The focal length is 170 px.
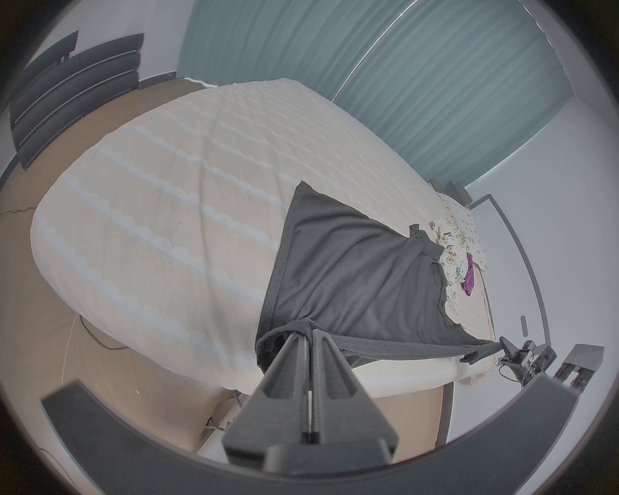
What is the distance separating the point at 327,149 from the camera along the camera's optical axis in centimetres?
48.7

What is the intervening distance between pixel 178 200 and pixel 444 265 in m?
0.772

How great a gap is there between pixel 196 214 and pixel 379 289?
0.333 meters

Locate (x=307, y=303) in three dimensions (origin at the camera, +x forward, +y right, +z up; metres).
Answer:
(0.216, -0.002, -0.075)

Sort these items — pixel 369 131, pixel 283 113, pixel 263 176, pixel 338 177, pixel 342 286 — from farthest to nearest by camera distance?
pixel 369 131 > pixel 283 113 > pixel 338 177 > pixel 263 176 > pixel 342 286

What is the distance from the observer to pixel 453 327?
0.383m

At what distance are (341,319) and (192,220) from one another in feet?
0.816

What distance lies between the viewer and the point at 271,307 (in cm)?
19.3

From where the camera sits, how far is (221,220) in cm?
21.7

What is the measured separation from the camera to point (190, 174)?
0.717 feet

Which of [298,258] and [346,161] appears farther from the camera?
[346,161]

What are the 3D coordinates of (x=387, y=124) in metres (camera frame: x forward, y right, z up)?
(1.226, 0.713, 1.114)

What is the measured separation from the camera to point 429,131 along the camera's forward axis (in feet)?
3.778

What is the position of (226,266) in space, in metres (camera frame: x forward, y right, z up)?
(0.195, -0.102, -0.024)

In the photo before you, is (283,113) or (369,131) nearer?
(283,113)

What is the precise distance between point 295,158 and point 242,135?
0.138 meters

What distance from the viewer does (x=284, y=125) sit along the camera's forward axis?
17.35 inches

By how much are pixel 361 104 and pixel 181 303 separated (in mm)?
1732

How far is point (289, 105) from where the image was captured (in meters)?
0.548

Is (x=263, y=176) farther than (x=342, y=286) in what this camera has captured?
Yes

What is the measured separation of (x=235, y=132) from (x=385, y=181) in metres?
0.564

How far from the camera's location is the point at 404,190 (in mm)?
706

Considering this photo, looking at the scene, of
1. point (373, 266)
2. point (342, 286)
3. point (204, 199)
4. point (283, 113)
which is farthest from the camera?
point (283, 113)
